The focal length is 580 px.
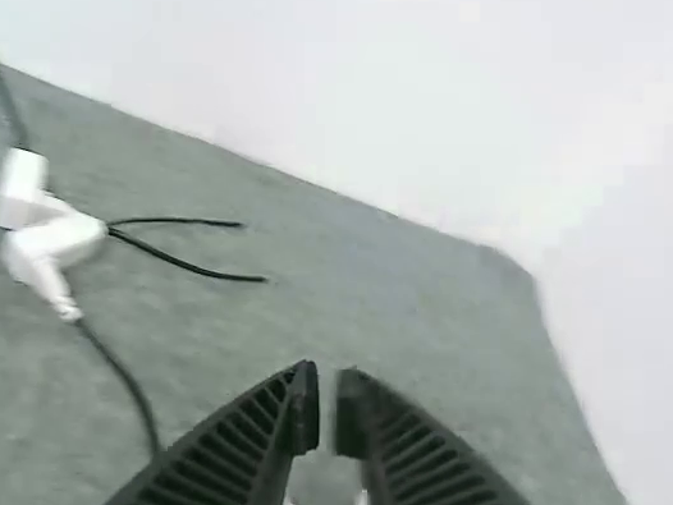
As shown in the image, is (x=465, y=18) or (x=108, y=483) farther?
(x=465, y=18)

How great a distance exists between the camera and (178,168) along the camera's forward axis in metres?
0.471

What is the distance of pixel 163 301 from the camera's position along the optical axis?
38.2cm

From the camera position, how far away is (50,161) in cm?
41.2

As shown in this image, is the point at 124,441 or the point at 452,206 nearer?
the point at 124,441

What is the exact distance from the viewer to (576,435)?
1.640ft

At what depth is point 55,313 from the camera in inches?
13.41

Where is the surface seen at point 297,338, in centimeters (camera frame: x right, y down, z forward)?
(-2.8, 6.2, 41.8)

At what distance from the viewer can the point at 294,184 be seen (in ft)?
1.757

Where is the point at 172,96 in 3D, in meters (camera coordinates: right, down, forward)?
(-0.144, -0.137, 0.521)

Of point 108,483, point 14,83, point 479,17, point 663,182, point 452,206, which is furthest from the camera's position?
point 452,206

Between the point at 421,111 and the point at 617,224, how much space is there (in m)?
0.233

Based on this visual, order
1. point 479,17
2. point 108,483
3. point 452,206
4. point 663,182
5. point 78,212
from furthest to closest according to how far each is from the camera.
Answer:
point 452,206 > point 663,182 > point 479,17 > point 78,212 > point 108,483

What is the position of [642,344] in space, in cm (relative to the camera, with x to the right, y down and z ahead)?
(27.6, 8.3, 50.4)

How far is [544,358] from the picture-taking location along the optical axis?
0.553m

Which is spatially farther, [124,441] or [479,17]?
[479,17]

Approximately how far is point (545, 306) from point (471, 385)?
0.191m

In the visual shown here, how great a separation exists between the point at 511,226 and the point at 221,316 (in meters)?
0.409

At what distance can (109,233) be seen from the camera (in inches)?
15.66

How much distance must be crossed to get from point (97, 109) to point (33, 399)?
0.253m

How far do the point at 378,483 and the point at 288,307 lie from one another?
1.132 ft

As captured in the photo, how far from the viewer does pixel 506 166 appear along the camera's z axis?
0.614m

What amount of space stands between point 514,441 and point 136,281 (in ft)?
1.029
